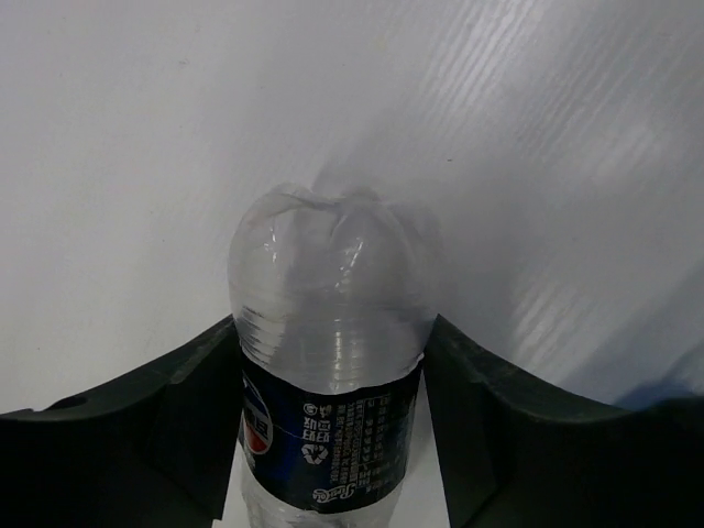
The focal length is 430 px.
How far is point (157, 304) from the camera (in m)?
0.184
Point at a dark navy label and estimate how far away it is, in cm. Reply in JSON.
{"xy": [326, 453], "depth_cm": 11.8}
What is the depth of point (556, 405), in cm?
6.7
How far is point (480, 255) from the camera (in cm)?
14.8
